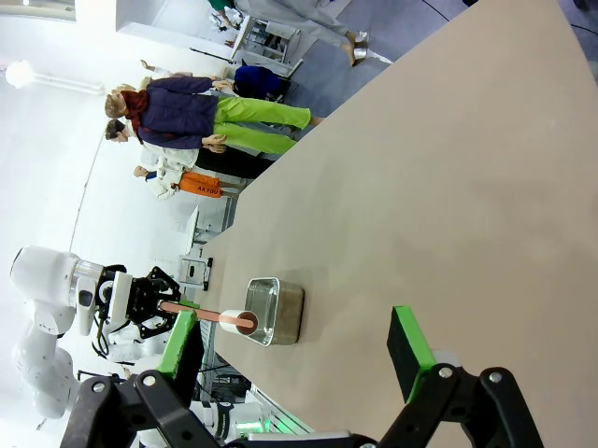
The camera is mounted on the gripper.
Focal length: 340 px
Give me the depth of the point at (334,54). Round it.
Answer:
Approx. 296 cm.
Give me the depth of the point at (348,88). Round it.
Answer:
Approx. 249 cm.
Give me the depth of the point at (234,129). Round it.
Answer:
Approx. 226 cm.
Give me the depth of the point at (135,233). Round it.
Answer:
Approx. 437 cm.
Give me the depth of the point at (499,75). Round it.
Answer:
Approx. 31 cm.
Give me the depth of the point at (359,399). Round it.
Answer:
Approx. 40 cm.
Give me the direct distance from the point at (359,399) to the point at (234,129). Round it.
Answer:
Approx. 214 cm.
